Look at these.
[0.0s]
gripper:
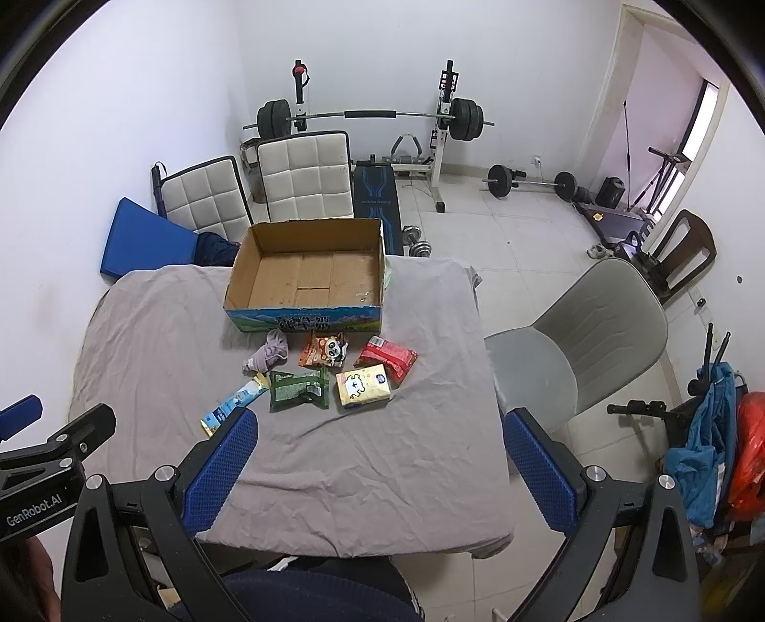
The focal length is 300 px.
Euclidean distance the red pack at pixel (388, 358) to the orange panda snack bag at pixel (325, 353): 4.8 in
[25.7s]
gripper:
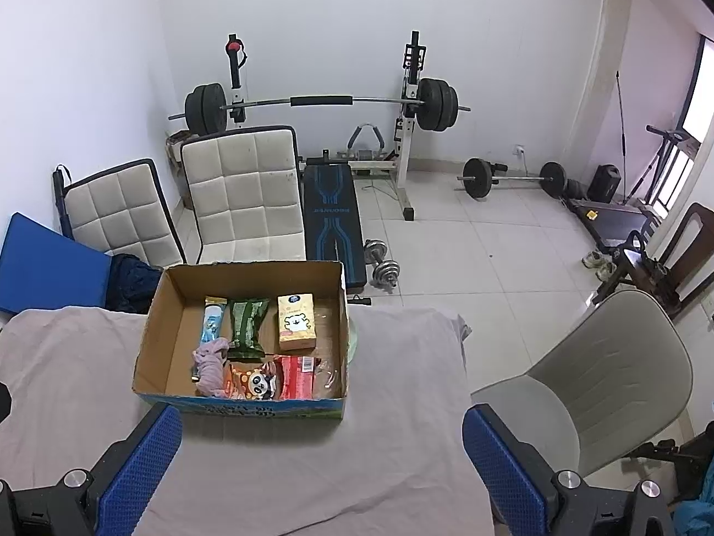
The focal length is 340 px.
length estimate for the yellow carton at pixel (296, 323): 3.8 in
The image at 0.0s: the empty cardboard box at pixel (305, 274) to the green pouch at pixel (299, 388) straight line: 11.0 in
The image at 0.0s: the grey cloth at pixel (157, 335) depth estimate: 22.7 in
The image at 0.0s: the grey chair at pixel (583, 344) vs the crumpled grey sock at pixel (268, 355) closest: The crumpled grey sock
